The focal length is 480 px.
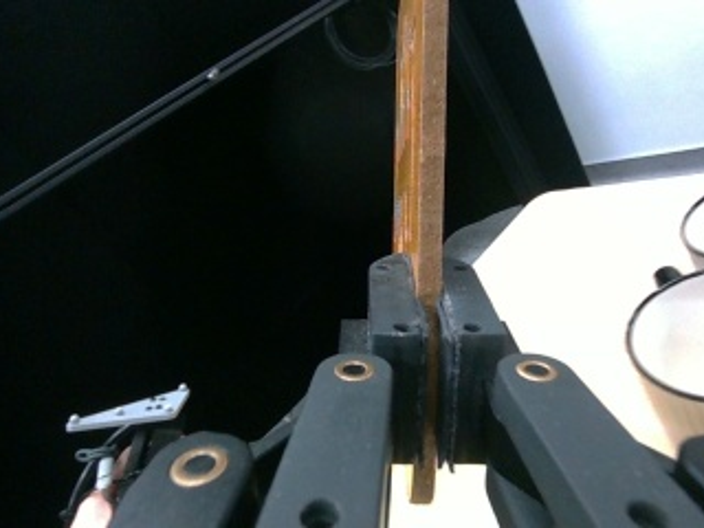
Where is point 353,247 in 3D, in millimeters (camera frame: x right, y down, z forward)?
(5, -51, 1471)

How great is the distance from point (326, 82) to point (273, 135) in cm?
24.2

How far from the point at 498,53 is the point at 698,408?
142.6cm

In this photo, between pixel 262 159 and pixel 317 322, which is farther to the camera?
pixel 317 322

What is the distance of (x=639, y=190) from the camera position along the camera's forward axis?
1.666 feet

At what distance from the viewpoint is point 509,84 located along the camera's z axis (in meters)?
1.439

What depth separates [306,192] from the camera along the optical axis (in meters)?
1.384

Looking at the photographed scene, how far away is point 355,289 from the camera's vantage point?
1.484 metres

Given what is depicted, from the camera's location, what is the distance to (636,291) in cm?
38.9

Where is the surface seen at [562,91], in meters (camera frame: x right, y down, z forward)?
(0.732, -0.602, 1.622)

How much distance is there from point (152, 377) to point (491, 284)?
94.0cm

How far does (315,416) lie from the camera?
61 mm

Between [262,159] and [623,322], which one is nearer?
[623,322]

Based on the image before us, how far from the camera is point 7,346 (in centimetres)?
102.3

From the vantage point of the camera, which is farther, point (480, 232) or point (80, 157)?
point (480, 232)

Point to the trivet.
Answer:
(419, 166)

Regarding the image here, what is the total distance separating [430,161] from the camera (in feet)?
0.269

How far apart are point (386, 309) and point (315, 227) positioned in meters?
1.324
